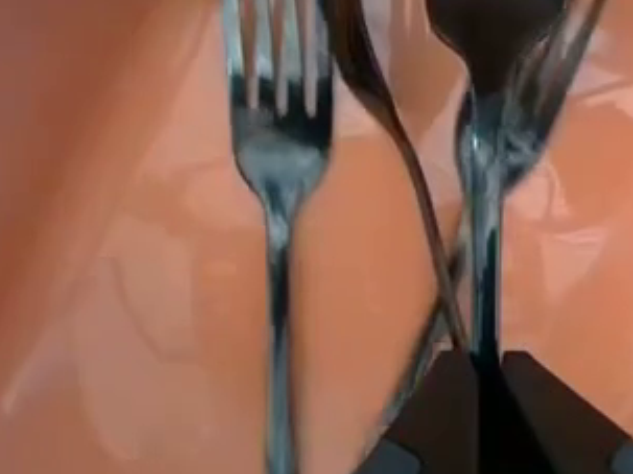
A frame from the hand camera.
Is pixel 542,259 set back farther from the camera than pixel 504,372? Reply YES or NO.
YES
Depth of pixel 625,307 from the viewer? I need it in millimeters.
169
How far off is pixel 324,330 from whoever took this picture? I need it in millimeters.
174
distance camera pixel 381,366
I need it in millimeters.
173
